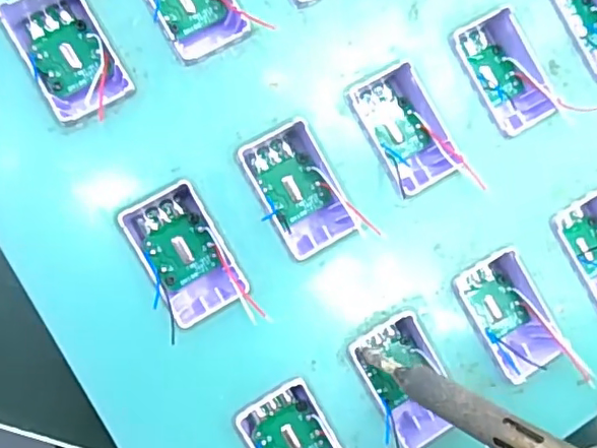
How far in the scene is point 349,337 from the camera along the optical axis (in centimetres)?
14.3

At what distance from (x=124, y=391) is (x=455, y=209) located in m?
0.093

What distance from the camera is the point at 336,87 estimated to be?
0.481 ft

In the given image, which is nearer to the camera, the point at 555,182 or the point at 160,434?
the point at 160,434

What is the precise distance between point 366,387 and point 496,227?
53mm

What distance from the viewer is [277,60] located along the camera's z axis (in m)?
0.144

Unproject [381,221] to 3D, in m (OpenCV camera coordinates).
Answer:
(0.021, 0.000, 0.147)

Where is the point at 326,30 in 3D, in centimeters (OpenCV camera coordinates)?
(0.7, -4.9, 14.7)

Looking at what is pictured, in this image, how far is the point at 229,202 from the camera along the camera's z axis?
0.460 ft

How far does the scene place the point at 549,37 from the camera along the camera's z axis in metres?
0.157

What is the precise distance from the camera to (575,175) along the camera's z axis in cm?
15.7

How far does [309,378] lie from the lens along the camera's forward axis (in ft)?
0.462

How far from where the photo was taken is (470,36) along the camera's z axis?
162mm

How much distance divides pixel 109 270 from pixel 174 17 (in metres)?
0.066

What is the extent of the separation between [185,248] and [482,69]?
9.5 cm

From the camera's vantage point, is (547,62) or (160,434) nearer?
(160,434)

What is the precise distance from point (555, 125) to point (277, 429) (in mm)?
108

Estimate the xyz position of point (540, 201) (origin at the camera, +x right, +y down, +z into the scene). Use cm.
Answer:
(6.4, -0.6, 15.4)

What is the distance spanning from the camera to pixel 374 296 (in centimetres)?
14.5
